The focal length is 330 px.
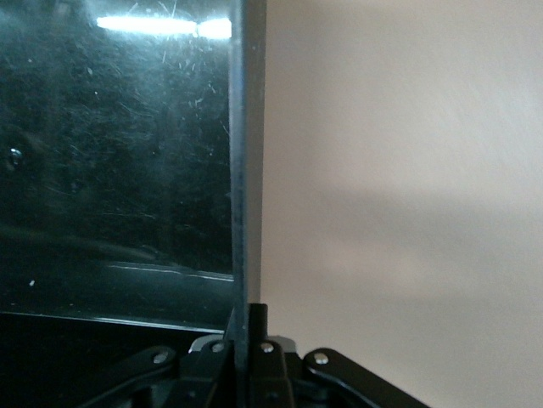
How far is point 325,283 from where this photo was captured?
223 millimetres

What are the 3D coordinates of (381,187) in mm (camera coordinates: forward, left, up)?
(207, -68, 11)

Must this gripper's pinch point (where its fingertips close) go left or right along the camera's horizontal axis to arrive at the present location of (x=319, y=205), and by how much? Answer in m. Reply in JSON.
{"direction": "right", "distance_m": 0.040}

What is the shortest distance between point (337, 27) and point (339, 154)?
0.073 m

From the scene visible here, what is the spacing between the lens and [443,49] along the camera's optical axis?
18.8 centimetres

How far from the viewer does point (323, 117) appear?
200mm

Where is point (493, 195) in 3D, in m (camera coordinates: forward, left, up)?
(0.206, -0.139, 0.006)

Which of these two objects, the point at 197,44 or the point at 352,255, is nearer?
the point at 197,44

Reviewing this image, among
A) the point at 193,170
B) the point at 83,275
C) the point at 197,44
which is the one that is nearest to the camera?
the point at 197,44

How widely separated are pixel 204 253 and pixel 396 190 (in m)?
0.132

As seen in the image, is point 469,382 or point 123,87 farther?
point 469,382

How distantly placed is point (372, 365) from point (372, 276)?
0.069m

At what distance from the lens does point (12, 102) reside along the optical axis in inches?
7.99

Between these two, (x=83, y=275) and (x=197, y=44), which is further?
(x=83, y=275)

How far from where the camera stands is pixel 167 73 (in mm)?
190

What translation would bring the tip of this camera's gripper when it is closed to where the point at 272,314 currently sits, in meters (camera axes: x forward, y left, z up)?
(0.066, -0.010, -0.017)

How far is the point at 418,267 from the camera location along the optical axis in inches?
8.58

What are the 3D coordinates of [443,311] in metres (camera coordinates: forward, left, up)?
(0.224, -0.117, -0.073)

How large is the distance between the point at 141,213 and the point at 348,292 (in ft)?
0.488

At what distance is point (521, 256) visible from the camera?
213 mm

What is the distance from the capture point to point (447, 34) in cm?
18.7

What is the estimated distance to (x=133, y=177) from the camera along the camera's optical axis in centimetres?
21.0

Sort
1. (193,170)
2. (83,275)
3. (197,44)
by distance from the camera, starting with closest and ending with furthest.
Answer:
(197,44), (193,170), (83,275)

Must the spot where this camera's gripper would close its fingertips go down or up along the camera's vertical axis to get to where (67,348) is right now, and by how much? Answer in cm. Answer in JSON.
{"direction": "down", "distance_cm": 3.4}

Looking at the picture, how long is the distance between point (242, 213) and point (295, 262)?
0.396 ft

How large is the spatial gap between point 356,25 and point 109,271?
0.737ft

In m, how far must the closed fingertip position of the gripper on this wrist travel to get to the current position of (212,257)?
0.068
